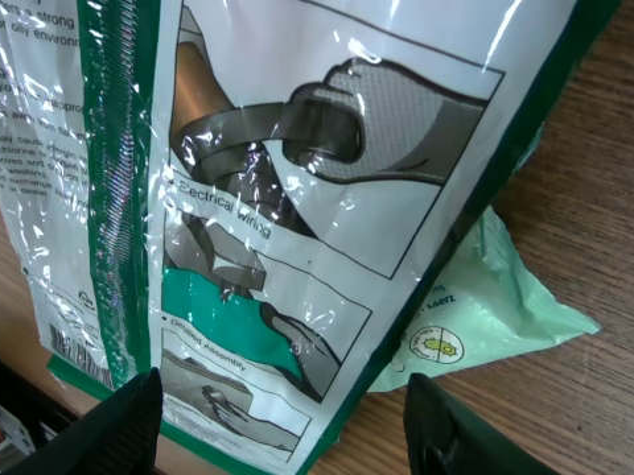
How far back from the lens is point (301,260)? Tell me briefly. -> Roughly 8.7 cm.
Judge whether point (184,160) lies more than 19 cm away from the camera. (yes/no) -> No
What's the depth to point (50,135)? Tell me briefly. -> Point (50,135) sits about 9.8 cm away.
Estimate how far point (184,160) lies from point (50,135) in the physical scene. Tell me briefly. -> About 4.0 cm, straight-line.
